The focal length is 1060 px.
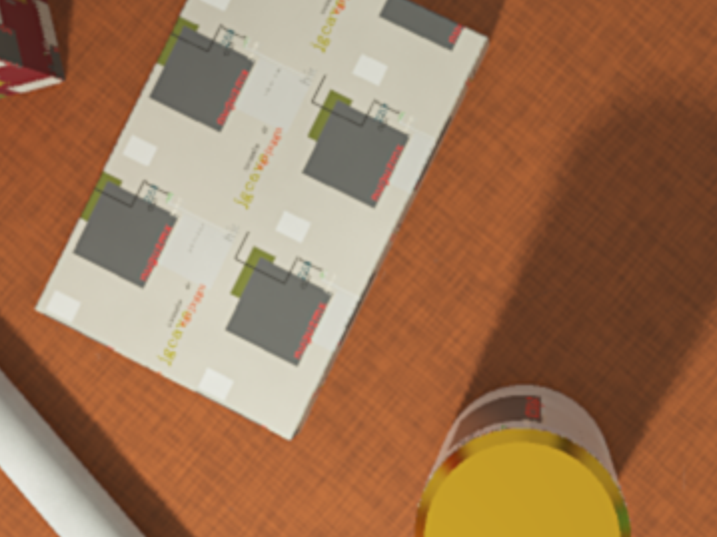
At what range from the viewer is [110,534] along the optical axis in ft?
1.566

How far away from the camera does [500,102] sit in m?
0.465

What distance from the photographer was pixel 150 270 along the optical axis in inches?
18.64

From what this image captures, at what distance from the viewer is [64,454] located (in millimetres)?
487

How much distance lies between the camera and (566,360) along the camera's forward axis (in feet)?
1.524

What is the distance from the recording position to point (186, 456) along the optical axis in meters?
0.494

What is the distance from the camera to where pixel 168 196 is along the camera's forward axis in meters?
0.471

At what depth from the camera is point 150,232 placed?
47.3 cm
